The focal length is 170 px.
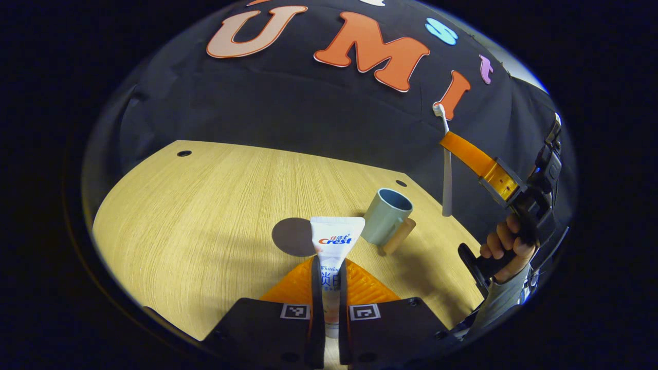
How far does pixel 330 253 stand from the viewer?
0.355ft

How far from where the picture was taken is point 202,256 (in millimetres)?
195

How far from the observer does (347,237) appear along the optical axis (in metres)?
0.103

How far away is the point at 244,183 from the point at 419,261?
0.516 m

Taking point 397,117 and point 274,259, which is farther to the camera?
point 397,117

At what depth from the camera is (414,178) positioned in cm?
97.9

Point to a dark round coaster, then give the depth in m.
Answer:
(291, 236), 0.306 m

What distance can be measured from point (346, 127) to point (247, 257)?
27.11 inches

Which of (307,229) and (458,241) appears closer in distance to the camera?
(307,229)

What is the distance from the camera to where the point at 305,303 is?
0.212 ft

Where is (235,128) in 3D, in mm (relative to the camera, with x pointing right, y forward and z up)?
(-425, 615, 309)

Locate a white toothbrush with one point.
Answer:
[446,179]

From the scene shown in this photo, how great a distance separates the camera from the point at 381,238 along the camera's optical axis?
331mm

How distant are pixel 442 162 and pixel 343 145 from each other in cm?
72.3

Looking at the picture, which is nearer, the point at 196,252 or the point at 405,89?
the point at 196,252

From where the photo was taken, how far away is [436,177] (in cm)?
100.9

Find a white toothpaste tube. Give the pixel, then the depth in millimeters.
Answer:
(332,245), 106 millimeters

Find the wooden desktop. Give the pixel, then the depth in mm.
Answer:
(205, 216), 276 mm

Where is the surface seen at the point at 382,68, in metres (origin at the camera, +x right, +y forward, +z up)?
(0.226, 0.493, 0.576)

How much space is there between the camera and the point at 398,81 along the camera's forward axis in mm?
541

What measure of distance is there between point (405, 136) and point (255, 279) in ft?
2.963

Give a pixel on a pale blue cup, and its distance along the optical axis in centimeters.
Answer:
(386, 217), 30.7 centimeters
